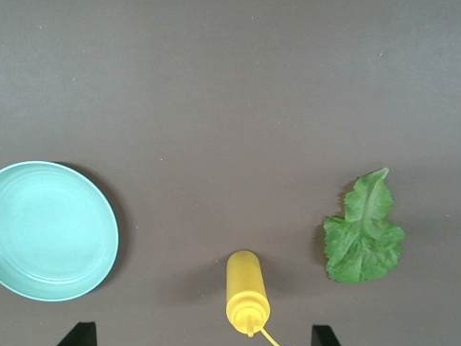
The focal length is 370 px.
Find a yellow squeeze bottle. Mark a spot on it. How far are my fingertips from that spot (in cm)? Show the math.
Where the fingertips would meet: at (207, 333), depth ~ 16.4 cm
Yellow squeeze bottle: at (249, 309), depth ~ 37.9 cm
Forward = object depth - fingertip depth = 37.9 - 16.4 = 21.5 cm
Right of the fingertips ~ 3.0 cm
Down from the fingertips ~ 5.4 cm
Straight-line distance = sqrt(forward**2 + right**2 + down**2) = sqrt(21.5**2 + 3.0**2 + 5.4**2) = 22.4 cm
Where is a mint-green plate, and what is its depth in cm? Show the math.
Pixel: (43, 222)
Edges: (44, 162), (44, 300)
Size in the image = 300 - 162 = 138 px
Physical size ~ 19.5 cm
Distance from the camera = focal length * physical size / size in the image = 370 * 19.5 / 138 = 52.3 cm
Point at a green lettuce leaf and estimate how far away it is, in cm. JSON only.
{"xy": [363, 250], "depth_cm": 51.8}
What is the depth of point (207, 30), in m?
0.460
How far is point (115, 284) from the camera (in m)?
0.536
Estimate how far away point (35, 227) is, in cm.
50.9
